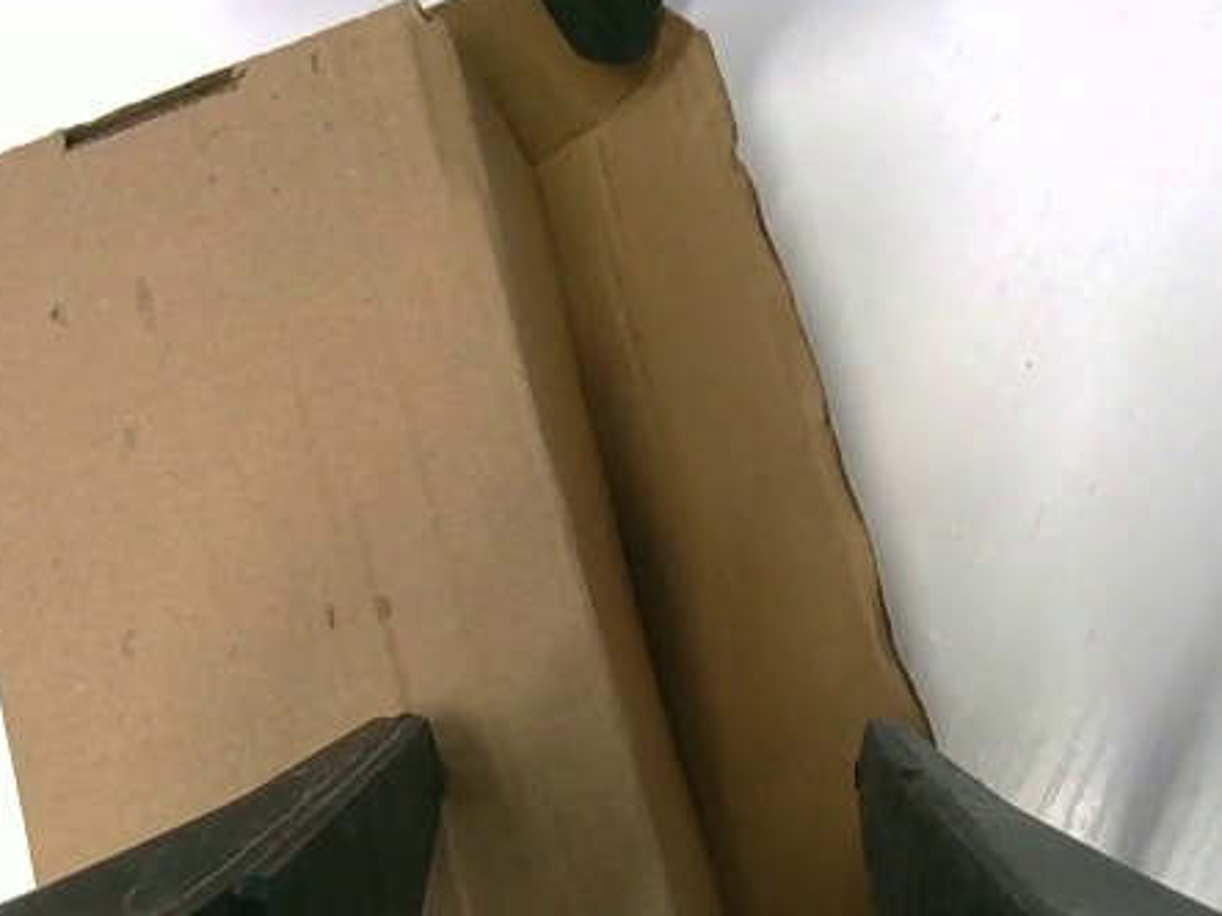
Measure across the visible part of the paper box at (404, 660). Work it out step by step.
True size ≈ 14.0 cm
Opposite edges: (18, 778), (865, 520)
Size in pixels = sqrt((865 - 18)^2 + (778 - 520)^2) = 885 px
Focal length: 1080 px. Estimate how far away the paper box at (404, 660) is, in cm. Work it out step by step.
Distance = focal length * true size / size in pixels = 1080 * 14.0 / 885 = 17.1 cm
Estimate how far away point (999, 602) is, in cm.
19.3
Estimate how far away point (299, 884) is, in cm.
9.7
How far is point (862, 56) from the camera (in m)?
0.209
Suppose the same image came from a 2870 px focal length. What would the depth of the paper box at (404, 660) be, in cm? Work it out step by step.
Distance = focal length * true size / size in pixels = 2870 * 14.0 / 885 = 45.4 cm
